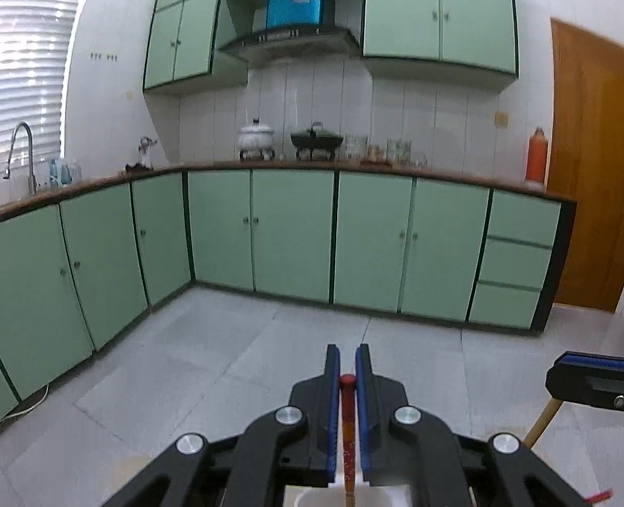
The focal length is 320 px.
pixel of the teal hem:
teal hem not found
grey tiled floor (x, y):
x=221, y=353
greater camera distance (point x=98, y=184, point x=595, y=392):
point x=98, y=184
